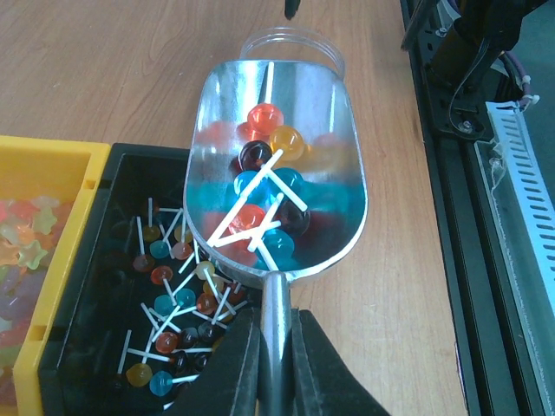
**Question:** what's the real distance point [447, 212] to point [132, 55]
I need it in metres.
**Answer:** 0.387 m.

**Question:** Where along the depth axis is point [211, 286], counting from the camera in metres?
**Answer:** 0.247 m.

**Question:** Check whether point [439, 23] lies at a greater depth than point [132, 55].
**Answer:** Yes.

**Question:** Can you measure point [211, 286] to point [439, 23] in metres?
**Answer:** 0.506 m.

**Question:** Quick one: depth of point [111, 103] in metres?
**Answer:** 0.350 m.

